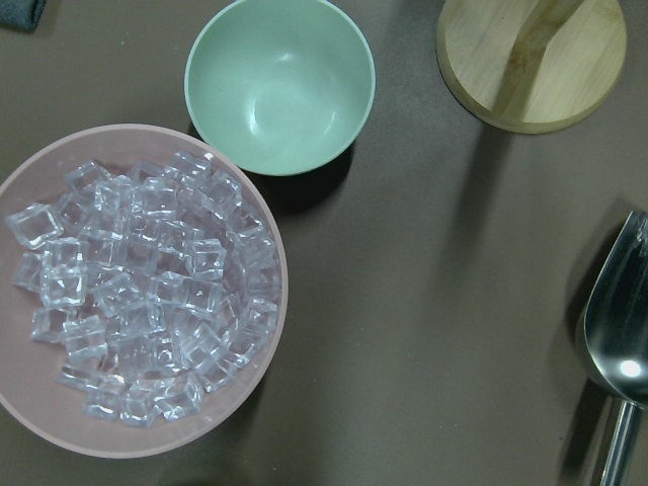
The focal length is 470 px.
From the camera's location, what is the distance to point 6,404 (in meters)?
0.280

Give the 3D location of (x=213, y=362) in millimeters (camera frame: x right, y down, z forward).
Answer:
(-75, 81, 314)

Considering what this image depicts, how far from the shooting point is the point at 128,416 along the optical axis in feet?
0.997

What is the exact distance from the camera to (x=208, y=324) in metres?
0.324

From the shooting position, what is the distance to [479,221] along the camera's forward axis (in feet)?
1.222

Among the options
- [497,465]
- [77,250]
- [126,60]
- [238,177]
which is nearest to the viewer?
[238,177]

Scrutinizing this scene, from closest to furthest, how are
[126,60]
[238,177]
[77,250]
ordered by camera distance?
[238,177], [77,250], [126,60]

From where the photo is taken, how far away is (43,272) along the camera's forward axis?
1.032 feet

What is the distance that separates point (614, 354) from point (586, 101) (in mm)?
194

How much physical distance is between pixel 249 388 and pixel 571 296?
257 mm

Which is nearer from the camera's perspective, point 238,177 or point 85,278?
point 238,177

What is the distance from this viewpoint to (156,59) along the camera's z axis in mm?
394

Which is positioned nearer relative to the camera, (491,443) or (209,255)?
(209,255)

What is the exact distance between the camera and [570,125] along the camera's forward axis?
1.229ft

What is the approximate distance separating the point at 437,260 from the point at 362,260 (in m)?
0.059

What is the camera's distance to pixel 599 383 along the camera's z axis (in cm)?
32.2

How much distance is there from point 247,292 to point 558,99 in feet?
0.927

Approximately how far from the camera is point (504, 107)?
0.370 metres

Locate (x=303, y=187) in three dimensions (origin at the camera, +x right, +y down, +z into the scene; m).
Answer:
(-0.018, -0.044, 0.380)

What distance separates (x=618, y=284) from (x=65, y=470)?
1.456 feet

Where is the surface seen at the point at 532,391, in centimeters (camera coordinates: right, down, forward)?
(15.9, 11.5, 36.0)

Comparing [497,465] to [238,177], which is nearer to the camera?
[238,177]
